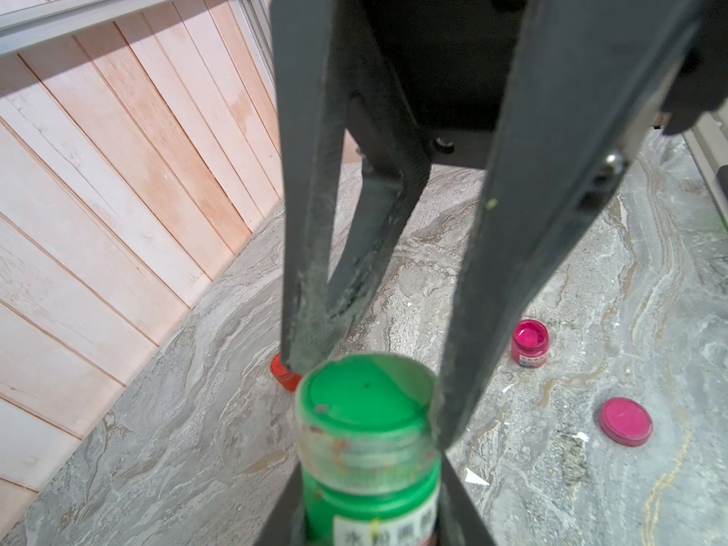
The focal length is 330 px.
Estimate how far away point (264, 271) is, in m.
0.559
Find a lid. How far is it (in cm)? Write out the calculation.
Location: (624, 421)
Endpoints: (613, 440), (638, 404)
Apparent span = sqrt((638 - 613)^2 + (440 - 404)^2) = 44 px
Real span ≈ 3.5 cm
Depth = focal length * real span / apparent span = 330 * 3.5 / 44 = 26.2 cm
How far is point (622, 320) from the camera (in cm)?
32.0
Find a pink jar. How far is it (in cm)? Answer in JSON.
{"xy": [530, 336], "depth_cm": 31.4}
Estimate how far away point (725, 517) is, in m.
0.213
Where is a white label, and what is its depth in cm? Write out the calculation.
Location: (394, 539)
Endpoints: (333, 523), (434, 523)
Apparent span = 434 - 333 = 101 px
Real span ≈ 2.1 cm
Depth = focal length * real span / apparent span = 330 * 2.1 / 101 = 6.9 cm
